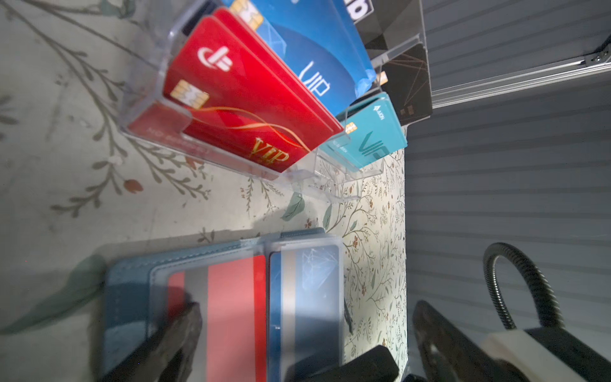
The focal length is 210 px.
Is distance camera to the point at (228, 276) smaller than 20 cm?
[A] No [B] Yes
B

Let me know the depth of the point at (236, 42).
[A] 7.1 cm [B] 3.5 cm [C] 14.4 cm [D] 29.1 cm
A

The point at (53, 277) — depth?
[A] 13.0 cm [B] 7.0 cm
B

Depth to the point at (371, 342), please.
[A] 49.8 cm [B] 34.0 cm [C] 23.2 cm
B

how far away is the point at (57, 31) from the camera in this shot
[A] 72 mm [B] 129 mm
A

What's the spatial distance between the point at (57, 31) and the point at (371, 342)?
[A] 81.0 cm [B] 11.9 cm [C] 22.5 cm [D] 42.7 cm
D

